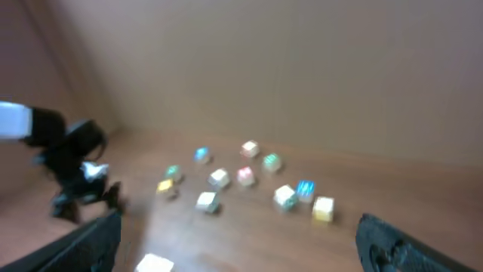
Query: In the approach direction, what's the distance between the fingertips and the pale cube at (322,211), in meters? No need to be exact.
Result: 0.28
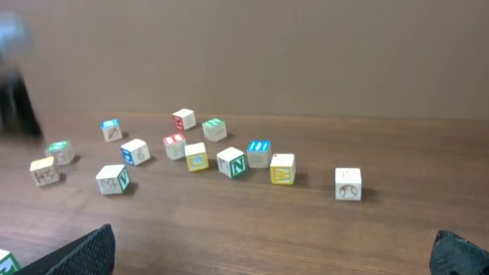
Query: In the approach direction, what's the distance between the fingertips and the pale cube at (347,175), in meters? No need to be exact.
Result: 0.27
